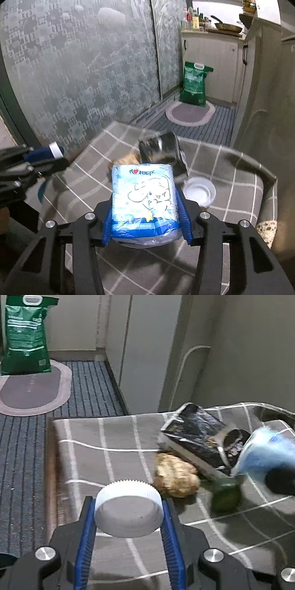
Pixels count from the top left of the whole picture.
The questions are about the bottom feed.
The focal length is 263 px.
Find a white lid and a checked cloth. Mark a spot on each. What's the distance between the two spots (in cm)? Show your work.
White lid: pixel (129, 509), depth ≈ 10.8 cm
Checked cloth: pixel (237, 540), depth ≈ 16.7 cm
Difference across the image ≈ 8.9 cm
Depth difference = 16.7 - 10.8 = 5.9 cm
Straight-line distance = sqrt(difference across the image^2 + depth difference^2) = sqrt(8.9^2 + 5.9^2) = 10.7 cm
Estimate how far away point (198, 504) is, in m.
0.200
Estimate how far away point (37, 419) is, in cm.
98.5
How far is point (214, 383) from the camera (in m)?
0.545
